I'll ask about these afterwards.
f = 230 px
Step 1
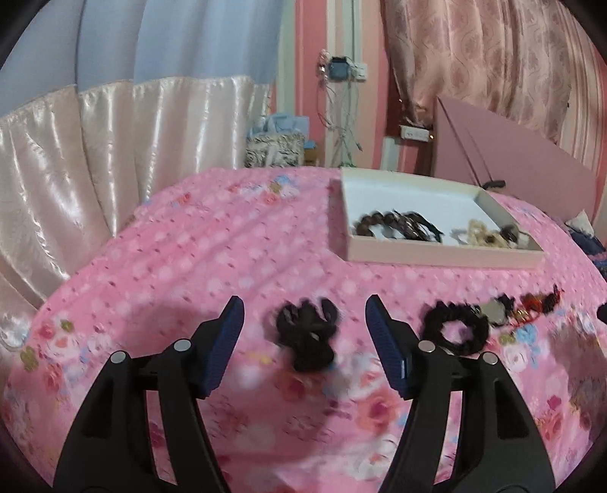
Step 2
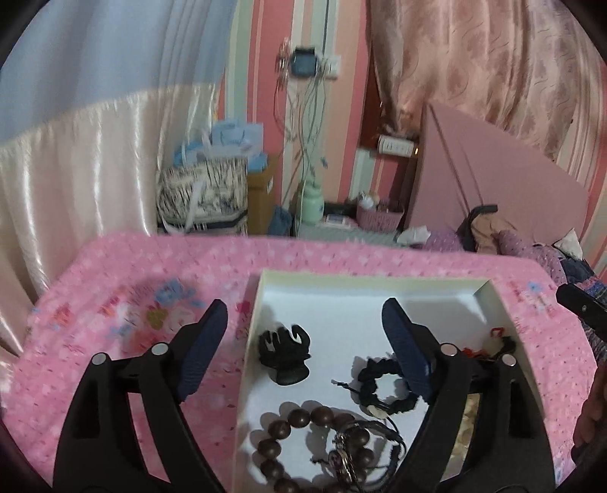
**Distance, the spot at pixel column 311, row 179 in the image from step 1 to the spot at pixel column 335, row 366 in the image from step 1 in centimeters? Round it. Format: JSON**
{"answer_cm": 36}

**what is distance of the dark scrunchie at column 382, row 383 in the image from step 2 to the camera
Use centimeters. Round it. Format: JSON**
{"answer_cm": 19}

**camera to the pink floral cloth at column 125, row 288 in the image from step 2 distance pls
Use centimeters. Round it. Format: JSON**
{"answer_cm": 23}

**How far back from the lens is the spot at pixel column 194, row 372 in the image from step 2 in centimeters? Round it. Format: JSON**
{"answer_cm": 7}

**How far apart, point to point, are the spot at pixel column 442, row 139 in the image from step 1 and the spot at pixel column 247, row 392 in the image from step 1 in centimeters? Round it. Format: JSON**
{"answer_cm": 114}

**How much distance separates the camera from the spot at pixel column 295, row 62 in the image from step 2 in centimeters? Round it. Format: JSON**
{"answer_cm": 64}

